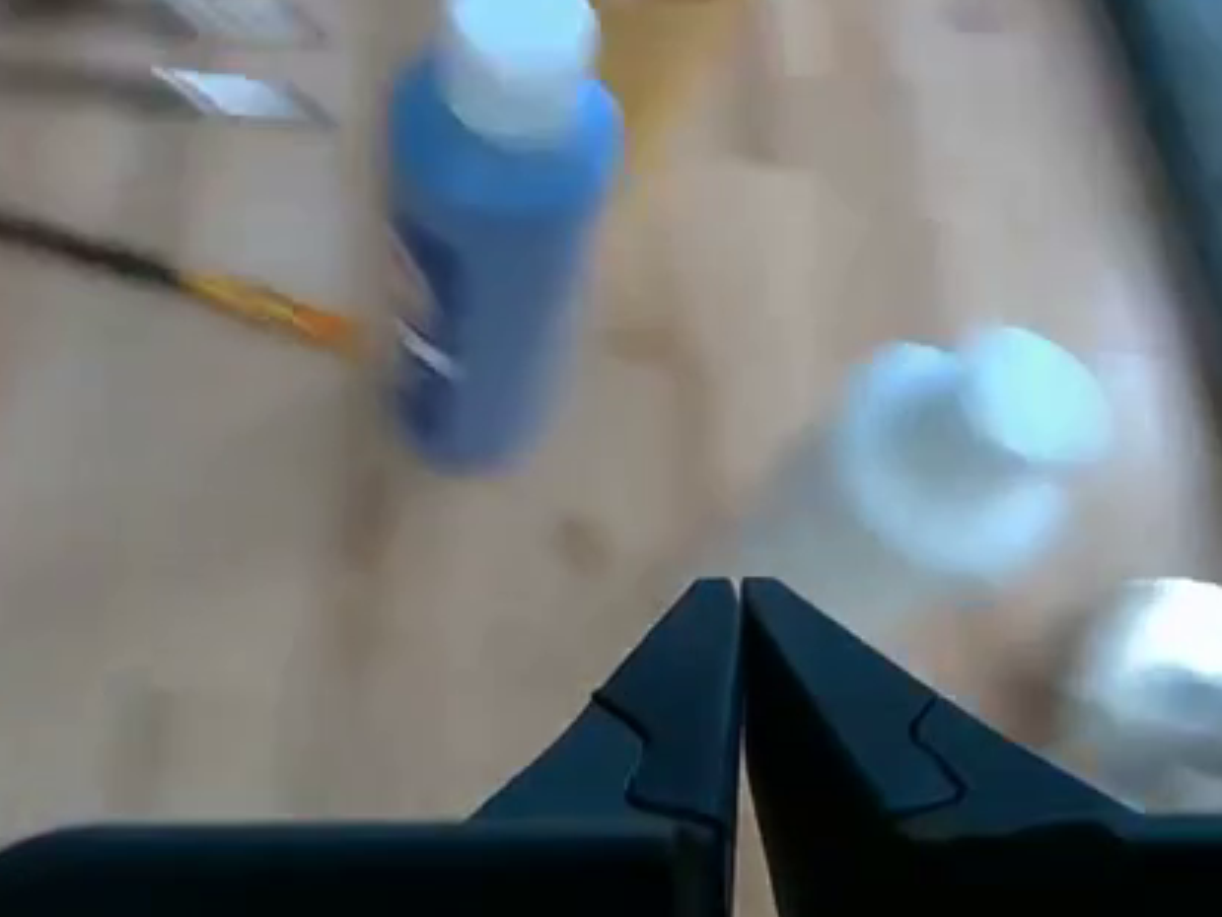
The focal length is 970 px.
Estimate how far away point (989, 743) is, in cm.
6.8
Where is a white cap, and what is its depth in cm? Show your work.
Position in the image: (516, 10)
Opposite edges: (446, 43), (593, 56)
Span in pixels = sqrt((593 - 446)**2 + (56 - 43)**2) = 148 px
Physical span ~ 2.7 cm
Depth = focal length * physical span / span in pixels = 970 * 2.7 / 148 = 17.7 cm
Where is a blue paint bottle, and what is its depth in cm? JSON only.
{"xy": [504, 113], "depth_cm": 18.2}
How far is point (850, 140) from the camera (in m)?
0.414
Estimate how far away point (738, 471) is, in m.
0.335
